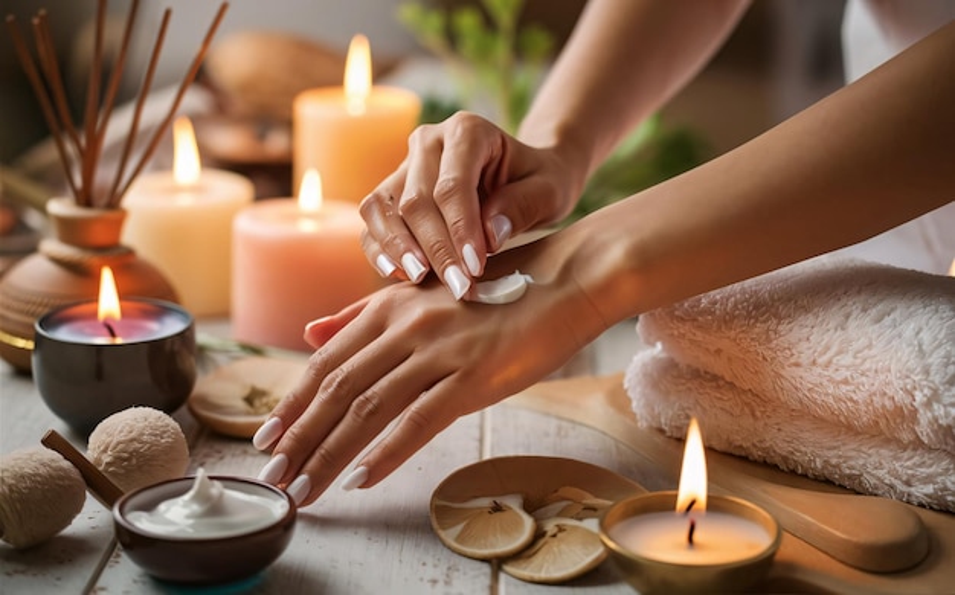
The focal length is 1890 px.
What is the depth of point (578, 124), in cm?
114.4
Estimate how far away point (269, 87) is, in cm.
154.1
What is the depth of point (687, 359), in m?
0.997
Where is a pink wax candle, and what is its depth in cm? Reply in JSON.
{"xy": [296, 266], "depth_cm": 116.0}
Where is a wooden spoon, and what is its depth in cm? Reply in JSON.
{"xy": [751, 481], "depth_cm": 95.0}
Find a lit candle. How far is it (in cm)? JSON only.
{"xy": [188, 223], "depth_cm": 123.1}
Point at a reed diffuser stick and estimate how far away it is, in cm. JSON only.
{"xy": [141, 104], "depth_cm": 110.6}
